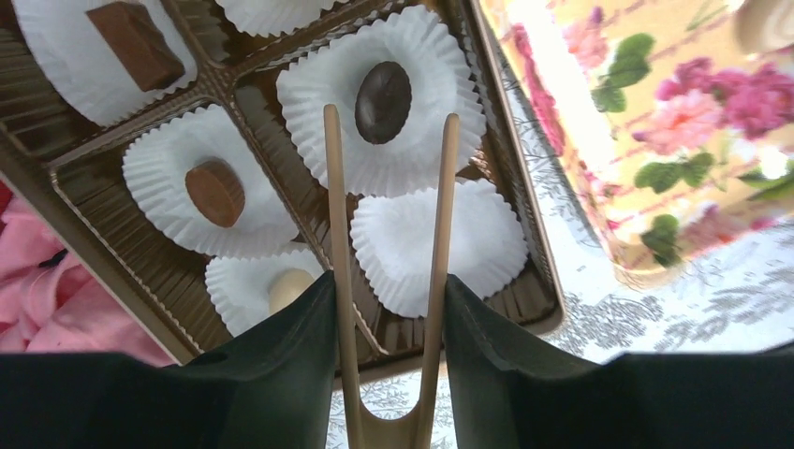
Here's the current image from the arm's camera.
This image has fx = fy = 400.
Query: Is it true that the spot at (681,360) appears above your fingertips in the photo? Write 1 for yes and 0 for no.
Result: 0
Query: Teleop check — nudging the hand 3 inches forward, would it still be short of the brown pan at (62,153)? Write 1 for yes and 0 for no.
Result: 0
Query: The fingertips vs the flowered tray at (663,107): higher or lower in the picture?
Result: lower
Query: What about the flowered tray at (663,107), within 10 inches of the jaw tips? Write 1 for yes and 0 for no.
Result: 1
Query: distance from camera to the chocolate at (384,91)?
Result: 7.0 inches
